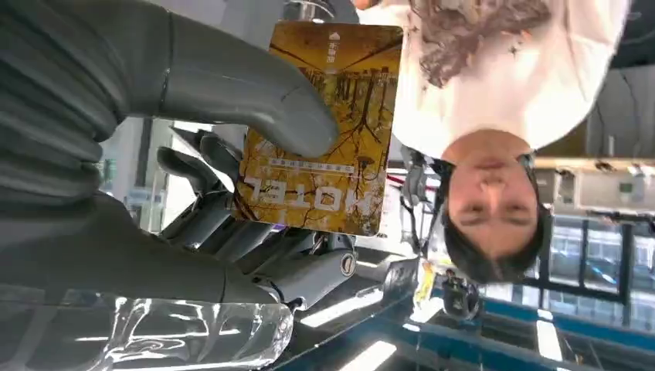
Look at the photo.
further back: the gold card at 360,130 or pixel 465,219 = pixel 465,219
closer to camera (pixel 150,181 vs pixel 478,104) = pixel 478,104
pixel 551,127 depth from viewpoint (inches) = 24.5
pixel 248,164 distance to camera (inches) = 4.9
